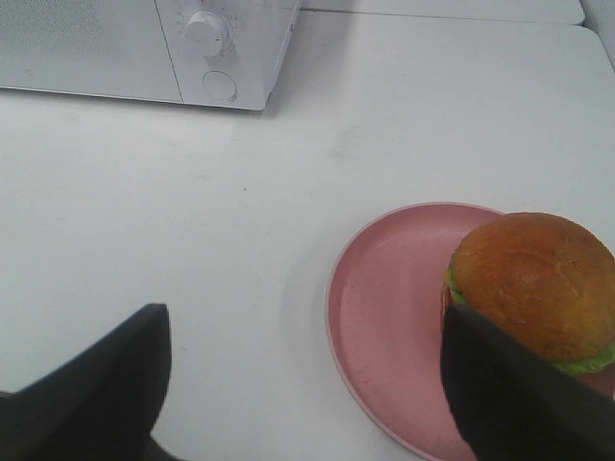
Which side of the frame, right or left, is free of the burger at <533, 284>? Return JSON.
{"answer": "left"}

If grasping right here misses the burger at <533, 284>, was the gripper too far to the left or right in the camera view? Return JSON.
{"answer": "left"}

